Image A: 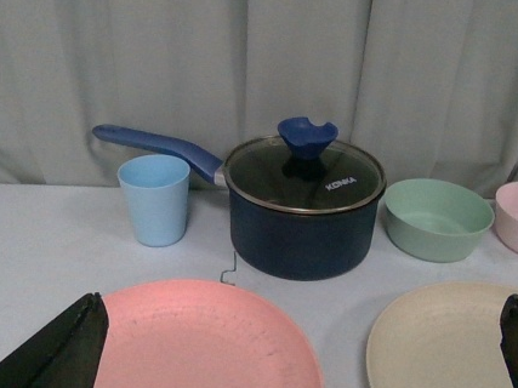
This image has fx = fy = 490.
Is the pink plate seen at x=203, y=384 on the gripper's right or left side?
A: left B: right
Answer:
A
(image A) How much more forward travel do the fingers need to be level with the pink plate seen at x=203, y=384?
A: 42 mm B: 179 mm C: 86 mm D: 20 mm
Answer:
B
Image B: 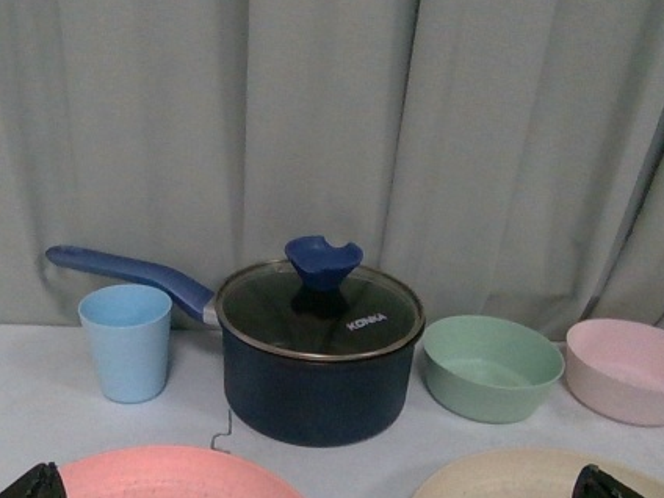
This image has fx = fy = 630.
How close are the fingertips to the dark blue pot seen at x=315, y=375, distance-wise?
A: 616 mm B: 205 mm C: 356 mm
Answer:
C
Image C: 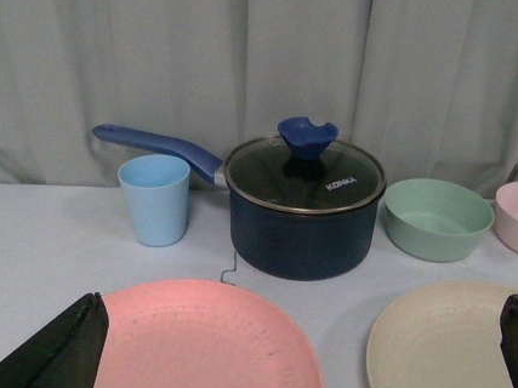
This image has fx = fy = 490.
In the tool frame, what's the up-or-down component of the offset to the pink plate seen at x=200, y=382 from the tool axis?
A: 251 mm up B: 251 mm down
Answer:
B
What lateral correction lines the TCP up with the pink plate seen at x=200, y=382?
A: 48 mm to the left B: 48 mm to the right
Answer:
A
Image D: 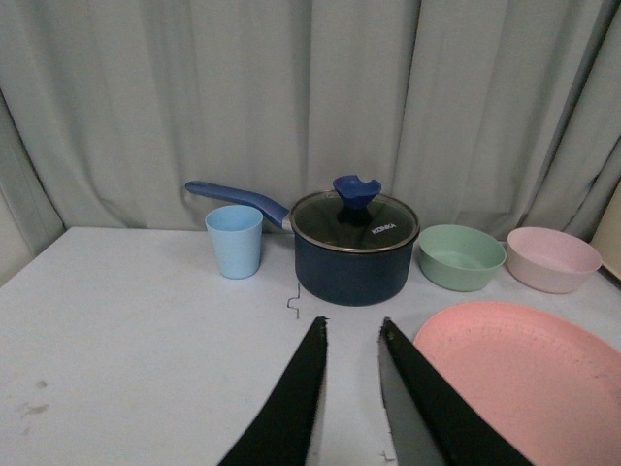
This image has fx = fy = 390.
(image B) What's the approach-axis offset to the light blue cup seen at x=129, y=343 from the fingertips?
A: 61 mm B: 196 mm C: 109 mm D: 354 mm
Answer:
D
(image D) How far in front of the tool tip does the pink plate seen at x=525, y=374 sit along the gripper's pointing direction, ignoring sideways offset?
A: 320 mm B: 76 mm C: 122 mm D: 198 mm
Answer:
D
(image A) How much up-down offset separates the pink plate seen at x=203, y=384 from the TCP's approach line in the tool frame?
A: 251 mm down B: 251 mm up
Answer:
A
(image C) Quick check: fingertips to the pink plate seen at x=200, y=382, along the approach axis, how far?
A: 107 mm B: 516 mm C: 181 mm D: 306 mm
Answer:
C
